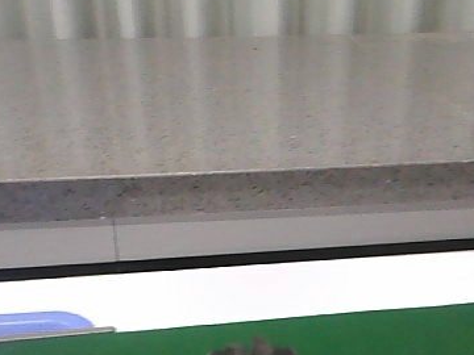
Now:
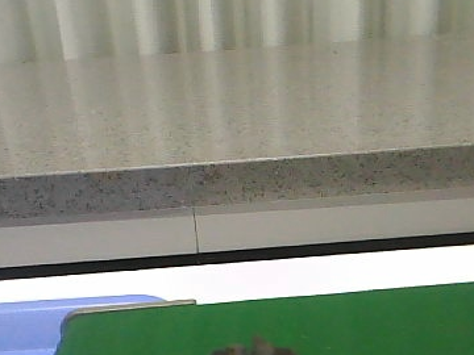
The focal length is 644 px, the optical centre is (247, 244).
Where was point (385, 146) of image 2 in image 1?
[301, 163]
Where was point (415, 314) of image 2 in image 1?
[324, 344]
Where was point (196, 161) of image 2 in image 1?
[116, 173]
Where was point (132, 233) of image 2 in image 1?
[49, 242]
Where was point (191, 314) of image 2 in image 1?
[114, 343]
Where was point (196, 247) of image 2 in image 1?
[115, 256]
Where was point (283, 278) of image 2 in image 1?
[202, 289]
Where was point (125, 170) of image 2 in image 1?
[42, 180]
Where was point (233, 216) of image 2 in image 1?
[153, 226]
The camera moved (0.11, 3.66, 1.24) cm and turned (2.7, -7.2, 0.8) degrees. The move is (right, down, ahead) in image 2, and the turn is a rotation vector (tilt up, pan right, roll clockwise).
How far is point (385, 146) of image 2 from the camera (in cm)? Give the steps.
Match in image 1: (301, 163)
Lens distortion: small
Corrected for the turn = (301, 163) rotated by (-2.7, 7.2, -0.8) degrees = (382, 191)
Disparity in y = 191 - 146 = 45 px
Pixels from centre = 191 - 244 = -53 px
Depth = (focal length × move down - pixels from centre × move ahead) / disparity = (644 × 3.66 - (-53) × 1.24) / 45 = (2357.04 - (-65.72)) / 45 = 2422.76 / 45 = 53.8 cm
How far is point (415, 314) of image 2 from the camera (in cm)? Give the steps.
Match in image 1: (324, 344)
Lens distortion: small
Corrected for the turn = (324, 344) rotated by (-2.7, 7.2, -0.8) degrees = (411, 376)
Disparity in y = 376 - 314 = 62 px
Pixels from centre = 376 - 244 = 132 px
Depth = (focal length × move down - pixels from centre × move ahead) / disparity = (644 × 3.66 - 132 × 1.24) / 62 = (2357.04 - 163.68) / 62 = 2193.36 / 62 = 35.4 cm
